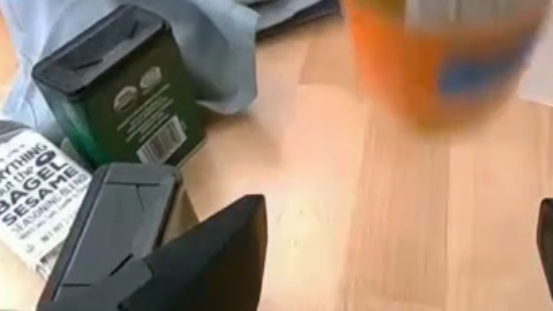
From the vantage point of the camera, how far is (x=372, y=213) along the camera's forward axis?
10.32 inches

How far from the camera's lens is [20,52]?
329 millimetres

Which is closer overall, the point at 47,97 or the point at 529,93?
the point at 47,97

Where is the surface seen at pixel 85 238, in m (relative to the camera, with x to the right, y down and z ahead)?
(-0.059, 0.026, 0.175)

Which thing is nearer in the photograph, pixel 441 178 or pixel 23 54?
pixel 441 178

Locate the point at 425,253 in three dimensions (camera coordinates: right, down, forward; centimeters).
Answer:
(7.1, 4.7, 24.5)

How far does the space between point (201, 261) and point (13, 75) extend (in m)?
0.329

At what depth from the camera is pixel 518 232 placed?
0.804ft

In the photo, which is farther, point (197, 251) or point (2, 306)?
point (2, 306)

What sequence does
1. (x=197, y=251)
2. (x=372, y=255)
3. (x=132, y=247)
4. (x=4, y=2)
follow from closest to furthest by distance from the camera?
1. (x=197, y=251)
2. (x=132, y=247)
3. (x=372, y=255)
4. (x=4, y=2)

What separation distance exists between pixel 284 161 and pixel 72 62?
0.116 metres

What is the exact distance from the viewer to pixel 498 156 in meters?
0.274

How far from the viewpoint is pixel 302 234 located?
0.853 ft

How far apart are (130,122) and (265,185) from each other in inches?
2.95

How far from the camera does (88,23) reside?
0.281 metres

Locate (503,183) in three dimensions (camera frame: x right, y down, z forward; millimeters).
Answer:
(119, 15, 263)

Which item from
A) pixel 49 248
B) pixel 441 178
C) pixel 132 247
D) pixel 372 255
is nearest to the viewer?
pixel 132 247

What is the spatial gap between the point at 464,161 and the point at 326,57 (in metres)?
0.115

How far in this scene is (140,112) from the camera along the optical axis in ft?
0.828

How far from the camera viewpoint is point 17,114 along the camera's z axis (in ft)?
1.039

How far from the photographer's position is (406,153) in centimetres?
28.3

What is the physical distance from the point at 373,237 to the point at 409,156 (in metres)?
0.054

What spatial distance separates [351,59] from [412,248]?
139mm
